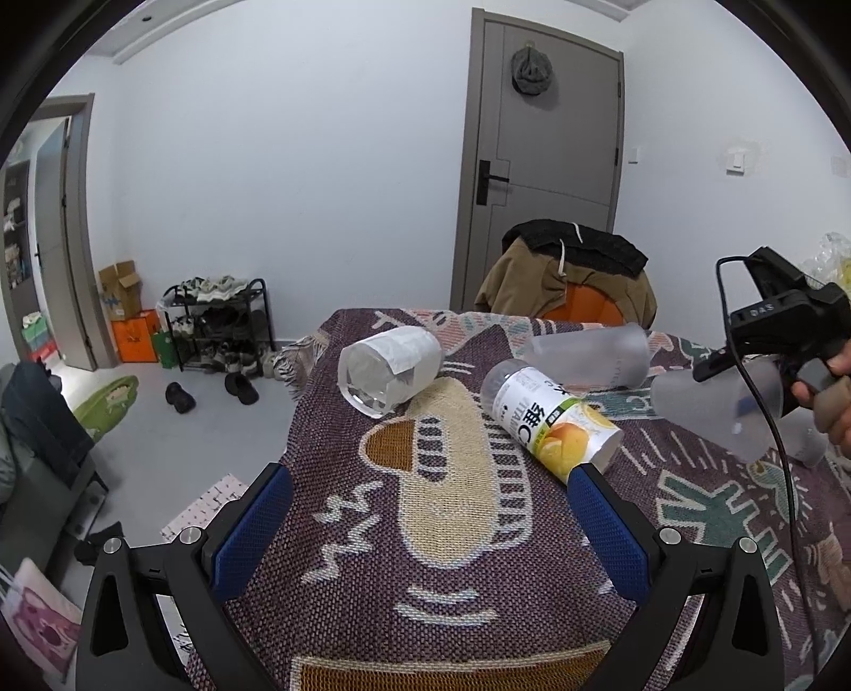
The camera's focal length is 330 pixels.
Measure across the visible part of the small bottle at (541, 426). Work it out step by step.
True size ≈ 5.7 cm
Edge pixels: (525, 447), (569, 393)
Size in the image = √((569 - 525)² + (447 - 393)²) = 70 px
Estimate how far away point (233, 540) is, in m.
0.06
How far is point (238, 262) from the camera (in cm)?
152.5
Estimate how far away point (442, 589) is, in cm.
16.8
